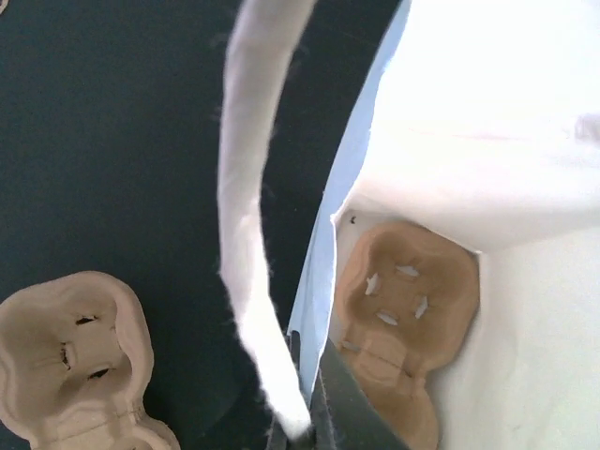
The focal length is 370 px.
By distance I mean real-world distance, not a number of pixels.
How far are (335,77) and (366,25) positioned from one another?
7.1cm

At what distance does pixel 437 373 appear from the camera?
31.8 cm

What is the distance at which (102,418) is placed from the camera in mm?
250

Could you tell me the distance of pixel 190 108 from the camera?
1.186ft

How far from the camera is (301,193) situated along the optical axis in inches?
13.79

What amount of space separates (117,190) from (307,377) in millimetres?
328

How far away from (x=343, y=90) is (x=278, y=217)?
0.485 ft

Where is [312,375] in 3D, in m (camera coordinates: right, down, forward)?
(0.002, 0.028, 0.070)

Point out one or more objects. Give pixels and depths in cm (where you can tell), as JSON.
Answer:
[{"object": "white handle", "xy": [248, 215]}, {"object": "tan cup carrier", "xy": [403, 309], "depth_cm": 33.4}]

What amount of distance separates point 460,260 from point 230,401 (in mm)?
241

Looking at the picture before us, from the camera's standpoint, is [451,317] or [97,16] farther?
[97,16]

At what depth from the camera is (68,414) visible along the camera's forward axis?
251mm

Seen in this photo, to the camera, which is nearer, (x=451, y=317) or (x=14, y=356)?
(x=14, y=356)

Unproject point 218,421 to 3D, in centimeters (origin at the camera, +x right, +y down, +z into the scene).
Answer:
(-7.0, 16.4, 30.9)

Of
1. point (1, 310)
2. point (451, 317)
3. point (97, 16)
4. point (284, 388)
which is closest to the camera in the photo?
point (284, 388)

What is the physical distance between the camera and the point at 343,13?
0.390m

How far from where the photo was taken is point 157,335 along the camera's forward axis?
32.0cm

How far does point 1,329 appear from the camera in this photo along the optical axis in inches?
10.22
